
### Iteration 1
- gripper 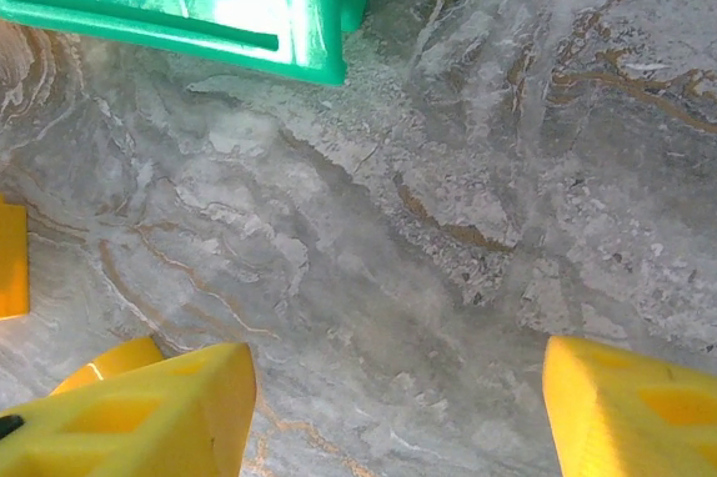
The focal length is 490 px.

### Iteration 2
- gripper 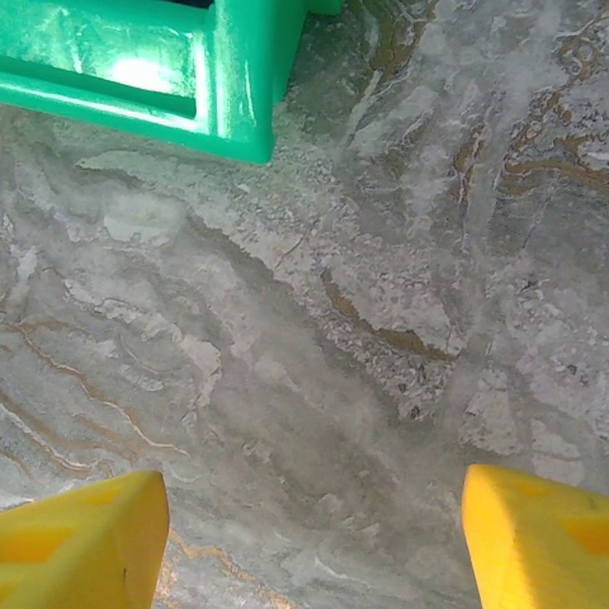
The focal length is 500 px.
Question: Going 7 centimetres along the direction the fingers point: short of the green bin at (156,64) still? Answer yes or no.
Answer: No

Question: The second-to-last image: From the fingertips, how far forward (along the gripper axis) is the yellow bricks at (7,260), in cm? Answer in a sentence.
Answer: The along-axis distance from the fingertips to the yellow bricks at (7,260) works out to 6.7 centimetres.

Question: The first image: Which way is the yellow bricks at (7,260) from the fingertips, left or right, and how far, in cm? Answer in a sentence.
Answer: The left-right offset of the yellow bricks at (7,260) with respect to the end effector is 13.2 centimetres to the left.

